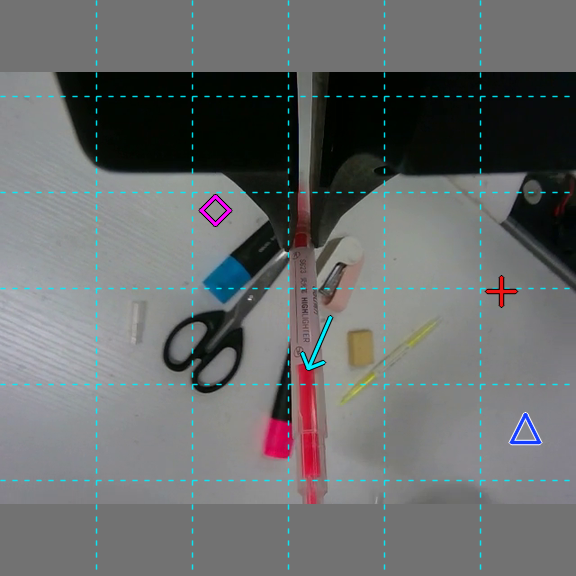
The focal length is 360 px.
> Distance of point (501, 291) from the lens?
419 mm
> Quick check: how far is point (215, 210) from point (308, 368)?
219 mm
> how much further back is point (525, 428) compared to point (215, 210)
136 mm
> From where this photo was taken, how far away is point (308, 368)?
112 mm
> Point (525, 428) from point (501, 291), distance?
176 mm
